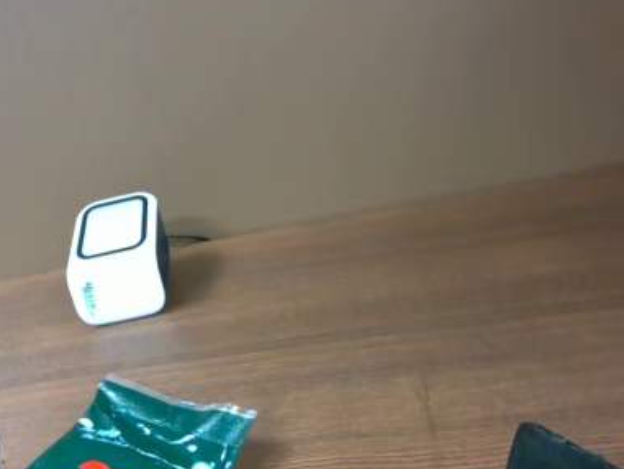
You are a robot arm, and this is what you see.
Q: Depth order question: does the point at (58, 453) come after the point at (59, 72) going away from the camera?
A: No
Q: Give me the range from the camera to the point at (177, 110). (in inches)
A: 22.3 in
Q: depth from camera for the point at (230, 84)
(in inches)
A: 22.0 in
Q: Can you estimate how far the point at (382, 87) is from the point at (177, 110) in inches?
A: 8.6 in
